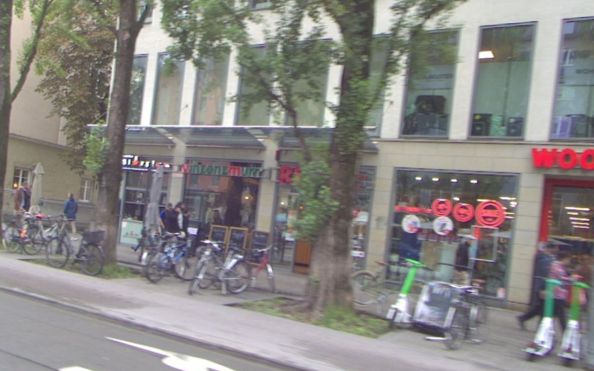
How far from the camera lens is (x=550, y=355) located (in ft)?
29.5

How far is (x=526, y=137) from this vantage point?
1569cm

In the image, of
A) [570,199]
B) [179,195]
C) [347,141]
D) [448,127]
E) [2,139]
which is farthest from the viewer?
[179,195]

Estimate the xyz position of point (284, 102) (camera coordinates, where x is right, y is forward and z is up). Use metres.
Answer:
(-0.25, 10.48, 1.46)

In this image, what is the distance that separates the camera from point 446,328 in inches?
336

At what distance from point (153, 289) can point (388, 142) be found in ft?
29.7

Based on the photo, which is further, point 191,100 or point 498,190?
point 191,100

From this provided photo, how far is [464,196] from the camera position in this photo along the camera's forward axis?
19.5 meters

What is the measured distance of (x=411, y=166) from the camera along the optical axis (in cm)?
1683

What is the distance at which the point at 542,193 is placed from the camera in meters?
15.3

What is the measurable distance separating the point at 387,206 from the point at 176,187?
25.7ft

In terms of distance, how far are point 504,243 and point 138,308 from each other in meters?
10.6

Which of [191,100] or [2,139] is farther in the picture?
[191,100]

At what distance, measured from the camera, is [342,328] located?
929cm

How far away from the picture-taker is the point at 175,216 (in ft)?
54.7

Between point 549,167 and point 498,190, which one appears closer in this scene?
point 549,167

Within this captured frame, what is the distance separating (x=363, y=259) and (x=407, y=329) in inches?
443

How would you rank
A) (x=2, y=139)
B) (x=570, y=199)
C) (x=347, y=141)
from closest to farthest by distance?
(x=347, y=141) < (x=2, y=139) < (x=570, y=199)

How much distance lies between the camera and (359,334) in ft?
29.6

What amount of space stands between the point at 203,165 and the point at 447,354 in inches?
515

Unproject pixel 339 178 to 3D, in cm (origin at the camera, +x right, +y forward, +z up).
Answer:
(75, 1049, 12)

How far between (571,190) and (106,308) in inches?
509

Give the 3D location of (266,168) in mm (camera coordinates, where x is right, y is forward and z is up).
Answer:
(-1056, 18834, 542)
